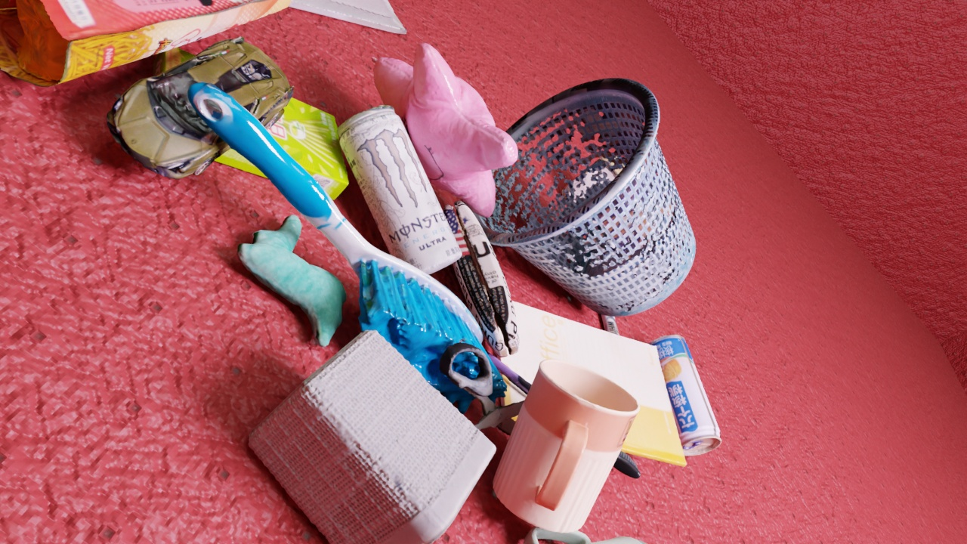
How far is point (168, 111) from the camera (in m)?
0.475
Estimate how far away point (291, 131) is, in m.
0.555
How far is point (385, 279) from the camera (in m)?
0.476
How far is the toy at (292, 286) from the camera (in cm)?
51.1
